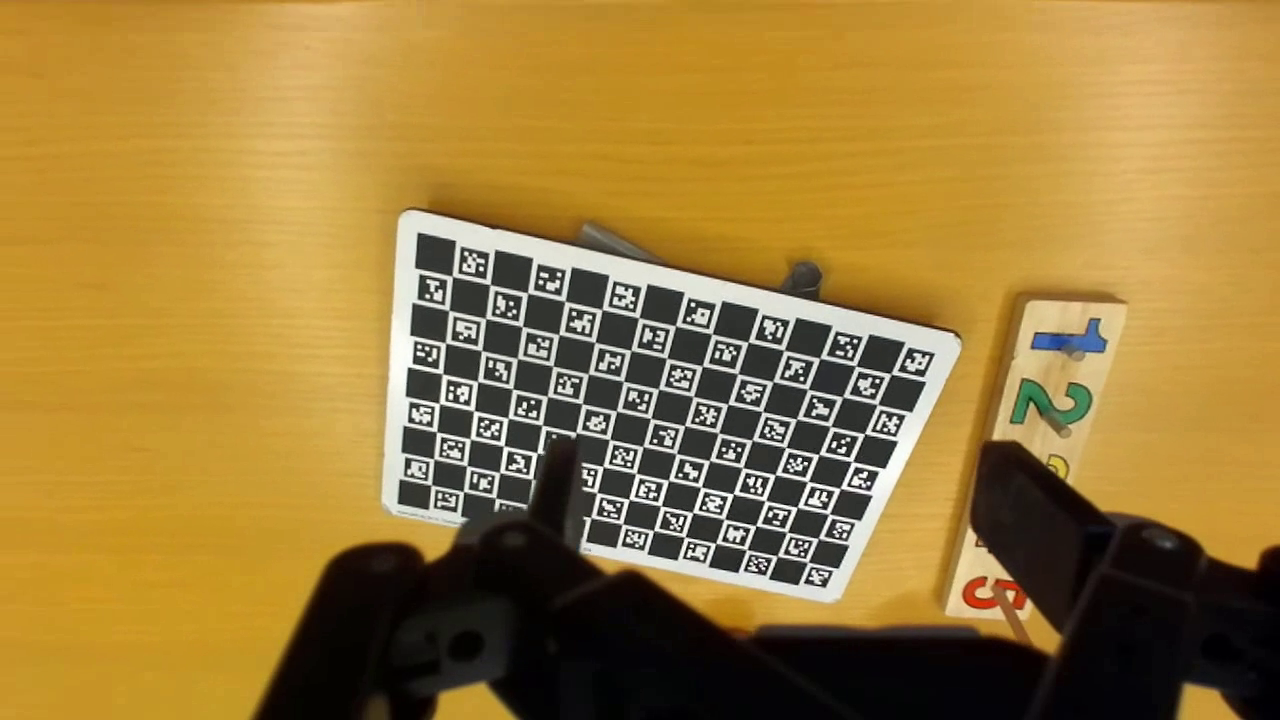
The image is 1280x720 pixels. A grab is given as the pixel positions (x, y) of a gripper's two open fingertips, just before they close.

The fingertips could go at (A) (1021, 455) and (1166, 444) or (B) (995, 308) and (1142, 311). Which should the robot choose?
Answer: B

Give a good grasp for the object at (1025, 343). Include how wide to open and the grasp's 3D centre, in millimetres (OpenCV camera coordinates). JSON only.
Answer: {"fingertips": [[973, 349], [1131, 376]], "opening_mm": 89, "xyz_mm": [224, -1, 402]}

